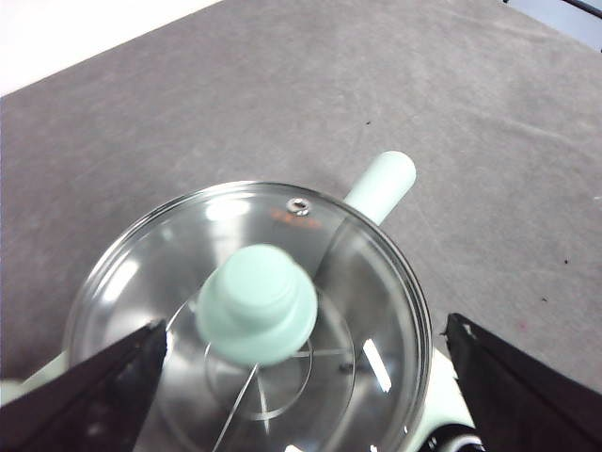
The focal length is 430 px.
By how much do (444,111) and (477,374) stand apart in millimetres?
457

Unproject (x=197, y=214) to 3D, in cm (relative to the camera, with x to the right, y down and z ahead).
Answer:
(-5.8, -0.6, 22.5)

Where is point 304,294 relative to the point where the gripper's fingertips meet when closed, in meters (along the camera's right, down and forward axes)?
(-0.003, -0.001, 0.058)

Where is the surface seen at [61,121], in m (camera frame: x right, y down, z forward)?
(-0.253, -0.107, 0.440)

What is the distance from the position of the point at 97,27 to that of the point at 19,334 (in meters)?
0.351

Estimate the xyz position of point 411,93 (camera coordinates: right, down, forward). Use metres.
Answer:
(0.126, -0.161, 0.521)

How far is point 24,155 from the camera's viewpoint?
1.356 feet

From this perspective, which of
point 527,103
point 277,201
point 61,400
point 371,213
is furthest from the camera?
point 527,103

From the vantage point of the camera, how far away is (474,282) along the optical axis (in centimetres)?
38.3

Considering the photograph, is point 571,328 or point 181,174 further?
point 181,174

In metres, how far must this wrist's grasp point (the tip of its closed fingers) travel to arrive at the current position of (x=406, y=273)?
0.102

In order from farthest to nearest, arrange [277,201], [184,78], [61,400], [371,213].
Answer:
1. [184,78]
2. [371,213]
3. [277,201]
4. [61,400]

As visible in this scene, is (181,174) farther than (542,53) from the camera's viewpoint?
No

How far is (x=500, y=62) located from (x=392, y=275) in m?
0.482

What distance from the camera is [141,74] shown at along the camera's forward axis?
49.1cm

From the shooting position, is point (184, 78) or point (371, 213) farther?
point (184, 78)

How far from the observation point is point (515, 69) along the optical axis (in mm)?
568

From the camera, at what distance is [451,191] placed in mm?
441

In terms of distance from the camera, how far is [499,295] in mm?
379

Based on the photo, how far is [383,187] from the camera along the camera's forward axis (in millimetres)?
280

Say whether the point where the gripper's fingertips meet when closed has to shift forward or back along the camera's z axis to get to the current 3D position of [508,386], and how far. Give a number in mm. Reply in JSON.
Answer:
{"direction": "back", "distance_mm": 33}

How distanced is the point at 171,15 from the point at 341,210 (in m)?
0.459

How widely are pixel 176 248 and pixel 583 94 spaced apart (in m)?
0.567

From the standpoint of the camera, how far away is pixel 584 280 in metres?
0.396

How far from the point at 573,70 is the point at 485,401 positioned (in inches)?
24.73

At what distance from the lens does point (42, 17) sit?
0.438 metres

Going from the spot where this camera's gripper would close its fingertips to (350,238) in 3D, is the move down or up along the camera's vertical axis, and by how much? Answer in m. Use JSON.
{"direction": "up", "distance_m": 0.023}
